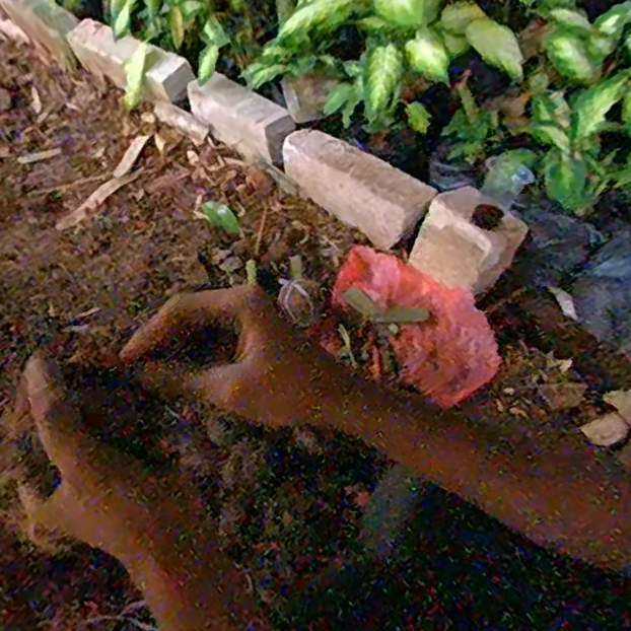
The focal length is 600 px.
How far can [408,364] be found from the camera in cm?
97.5

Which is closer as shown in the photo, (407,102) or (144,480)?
(144,480)

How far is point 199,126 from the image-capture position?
132.0 centimetres

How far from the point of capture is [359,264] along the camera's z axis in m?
1.115

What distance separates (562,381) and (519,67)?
19.81 inches

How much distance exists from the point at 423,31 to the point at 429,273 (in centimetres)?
38.6

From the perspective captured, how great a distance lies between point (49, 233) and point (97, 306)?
0.838 ft

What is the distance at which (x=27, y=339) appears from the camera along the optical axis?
1.063 metres

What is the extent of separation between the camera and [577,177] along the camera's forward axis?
92.9 centimetres

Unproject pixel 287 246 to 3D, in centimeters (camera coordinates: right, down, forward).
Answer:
(-5.3, -13.2, 115.1)

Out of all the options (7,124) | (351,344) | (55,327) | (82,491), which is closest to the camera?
(82,491)

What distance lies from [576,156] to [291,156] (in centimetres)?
51.7

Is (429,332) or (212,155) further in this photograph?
(212,155)

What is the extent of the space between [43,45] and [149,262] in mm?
832

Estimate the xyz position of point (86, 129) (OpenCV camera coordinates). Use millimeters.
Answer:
(-556, -453, 1469)

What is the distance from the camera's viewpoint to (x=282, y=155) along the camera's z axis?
47.30 inches

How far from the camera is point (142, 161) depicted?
132.0 cm

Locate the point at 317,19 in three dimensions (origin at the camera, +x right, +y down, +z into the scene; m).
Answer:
(0.002, -0.438, 0.894)

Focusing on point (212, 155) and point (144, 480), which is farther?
point (212, 155)

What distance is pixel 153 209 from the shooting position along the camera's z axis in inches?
49.42

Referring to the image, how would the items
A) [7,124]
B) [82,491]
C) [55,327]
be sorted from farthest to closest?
[7,124]
[55,327]
[82,491]

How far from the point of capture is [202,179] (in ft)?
4.166

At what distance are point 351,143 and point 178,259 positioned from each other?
1.335 ft
